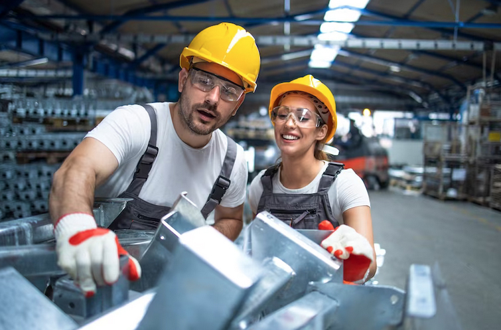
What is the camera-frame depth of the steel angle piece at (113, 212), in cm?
150.5
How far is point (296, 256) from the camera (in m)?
0.974
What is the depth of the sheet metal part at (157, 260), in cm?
99.0
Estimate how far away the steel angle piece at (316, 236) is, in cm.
121.4
